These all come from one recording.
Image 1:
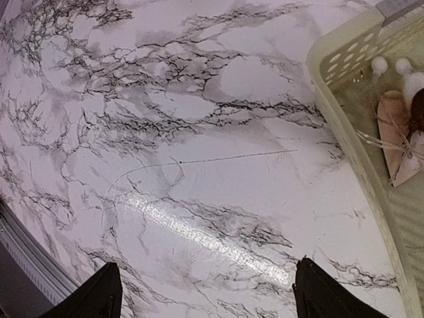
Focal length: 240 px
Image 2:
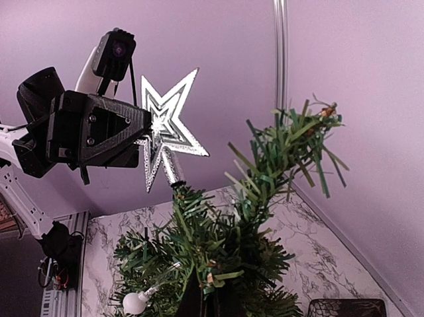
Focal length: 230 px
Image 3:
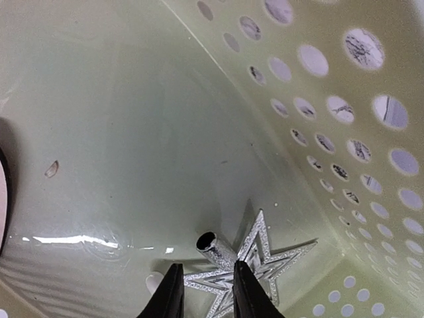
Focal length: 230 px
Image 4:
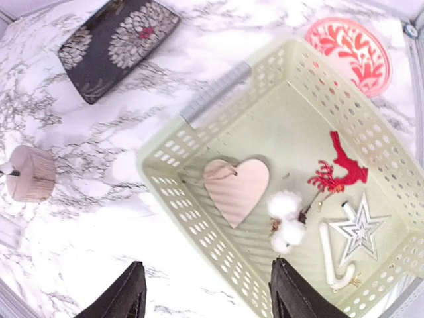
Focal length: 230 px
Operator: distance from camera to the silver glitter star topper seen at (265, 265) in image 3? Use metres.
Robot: About 0.122 m.
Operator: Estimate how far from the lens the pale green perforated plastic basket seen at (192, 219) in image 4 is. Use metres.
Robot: 0.220 m.
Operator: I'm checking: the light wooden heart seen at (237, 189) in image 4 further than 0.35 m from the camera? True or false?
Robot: false
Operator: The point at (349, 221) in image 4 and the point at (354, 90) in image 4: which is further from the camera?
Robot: The point at (349, 221) in image 4 is more distant.
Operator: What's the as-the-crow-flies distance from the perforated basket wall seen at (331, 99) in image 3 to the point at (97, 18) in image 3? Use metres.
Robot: 0.095 m
